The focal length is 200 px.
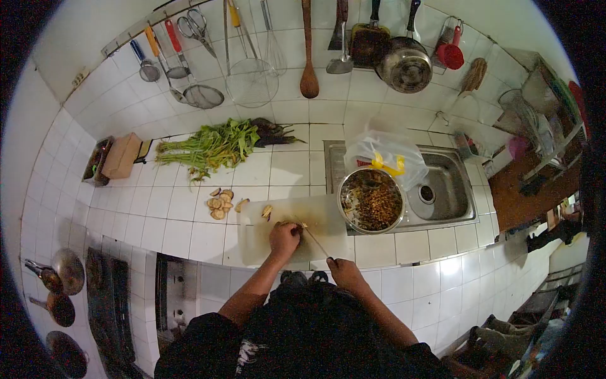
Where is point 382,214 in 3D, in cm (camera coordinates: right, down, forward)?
(29.1, 9.6, 62.4)

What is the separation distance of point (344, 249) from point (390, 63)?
595mm

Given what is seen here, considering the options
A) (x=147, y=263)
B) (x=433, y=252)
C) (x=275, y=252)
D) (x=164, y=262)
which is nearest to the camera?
(x=275, y=252)

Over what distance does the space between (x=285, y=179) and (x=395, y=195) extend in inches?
16.53

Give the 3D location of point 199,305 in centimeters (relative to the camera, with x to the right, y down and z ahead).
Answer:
(-82.9, 99.7, 125.9)

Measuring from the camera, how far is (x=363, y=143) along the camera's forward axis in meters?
0.591

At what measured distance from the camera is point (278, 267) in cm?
50.4

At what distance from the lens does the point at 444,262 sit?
3.979ft

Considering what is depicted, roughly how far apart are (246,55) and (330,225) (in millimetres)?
629

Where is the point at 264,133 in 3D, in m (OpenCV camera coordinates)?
(-0.142, -0.226, 0.799)

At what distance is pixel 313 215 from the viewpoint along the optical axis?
65.9 centimetres

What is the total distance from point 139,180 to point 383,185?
1167 millimetres

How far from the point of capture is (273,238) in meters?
0.596

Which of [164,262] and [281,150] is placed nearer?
[281,150]

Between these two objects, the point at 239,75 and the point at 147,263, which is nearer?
the point at 239,75

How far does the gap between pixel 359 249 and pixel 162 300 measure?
1525 mm

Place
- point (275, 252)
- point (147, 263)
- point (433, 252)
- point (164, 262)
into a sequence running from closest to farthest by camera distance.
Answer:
point (275, 252) < point (433, 252) < point (147, 263) < point (164, 262)

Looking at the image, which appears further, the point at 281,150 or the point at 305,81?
the point at 281,150

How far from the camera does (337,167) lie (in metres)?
0.743

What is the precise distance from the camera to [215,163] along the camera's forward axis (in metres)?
0.778

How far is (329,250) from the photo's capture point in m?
0.601

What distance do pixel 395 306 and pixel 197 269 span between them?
1634mm

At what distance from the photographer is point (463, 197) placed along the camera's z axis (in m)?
0.675
